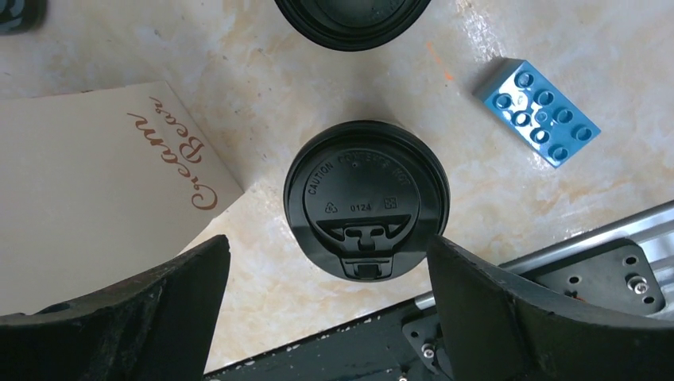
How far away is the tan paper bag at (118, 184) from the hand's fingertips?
About 5.3 in straight-line.

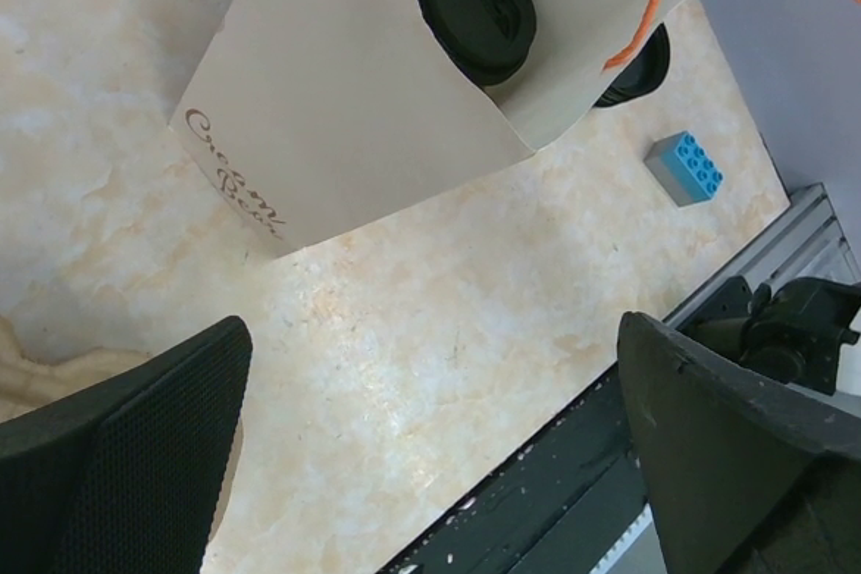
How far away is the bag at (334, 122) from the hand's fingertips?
About 5.5 in straight-line.

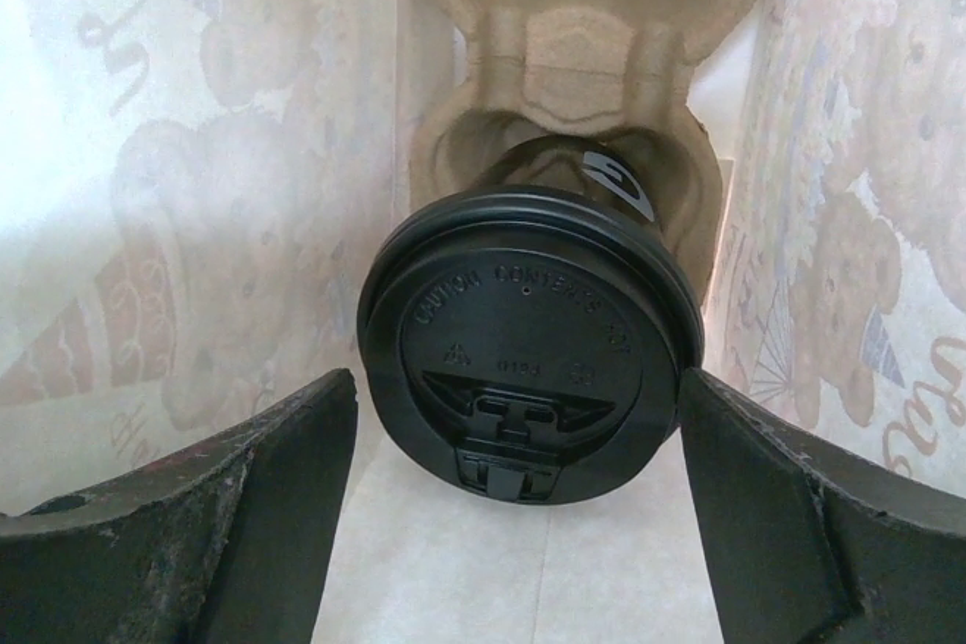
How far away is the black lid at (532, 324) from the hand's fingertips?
About 0.9 in straight-line.

